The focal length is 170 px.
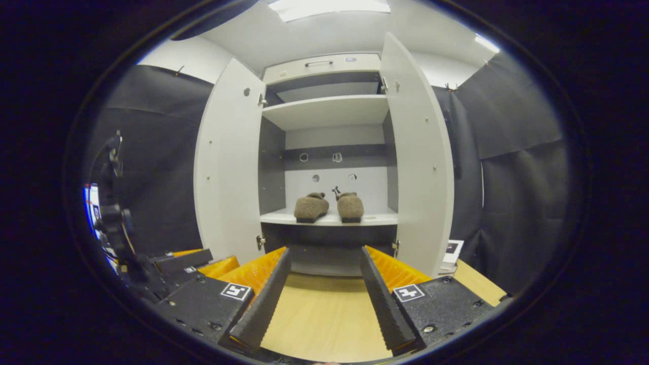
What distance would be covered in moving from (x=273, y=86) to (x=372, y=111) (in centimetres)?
44.2

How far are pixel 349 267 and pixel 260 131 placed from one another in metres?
0.635

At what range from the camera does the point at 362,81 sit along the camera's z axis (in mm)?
569

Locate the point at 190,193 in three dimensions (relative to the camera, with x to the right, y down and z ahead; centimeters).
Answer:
(-76.6, 4.8, 69.3)

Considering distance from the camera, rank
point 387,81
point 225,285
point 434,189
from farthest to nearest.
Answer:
point 387,81, point 434,189, point 225,285

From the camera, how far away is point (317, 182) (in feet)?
2.463

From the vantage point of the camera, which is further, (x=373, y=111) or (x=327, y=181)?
(x=327, y=181)

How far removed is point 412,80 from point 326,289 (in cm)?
71.9

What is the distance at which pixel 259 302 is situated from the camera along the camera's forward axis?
6.1cm

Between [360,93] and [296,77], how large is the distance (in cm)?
33.1

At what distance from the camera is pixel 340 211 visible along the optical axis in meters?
0.433

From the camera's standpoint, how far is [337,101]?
20.04 inches

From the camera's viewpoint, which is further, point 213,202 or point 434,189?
point 213,202

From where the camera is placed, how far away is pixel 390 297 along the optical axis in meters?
0.065

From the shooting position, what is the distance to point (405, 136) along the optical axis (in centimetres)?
35.4

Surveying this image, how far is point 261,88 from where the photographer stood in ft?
1.681

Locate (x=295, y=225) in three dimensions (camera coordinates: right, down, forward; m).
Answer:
(-0.139, 0.204, 0.726)

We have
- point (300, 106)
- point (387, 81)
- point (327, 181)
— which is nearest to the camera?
point (387, 81)

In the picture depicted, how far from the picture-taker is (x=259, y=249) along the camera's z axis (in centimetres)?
48.0

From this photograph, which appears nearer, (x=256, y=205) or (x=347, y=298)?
(x=347, y=298)

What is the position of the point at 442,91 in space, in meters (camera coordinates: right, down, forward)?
(0.948, -0.872, 0.832)

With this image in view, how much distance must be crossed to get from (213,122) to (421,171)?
0.504 metres

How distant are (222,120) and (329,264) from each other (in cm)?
59.9
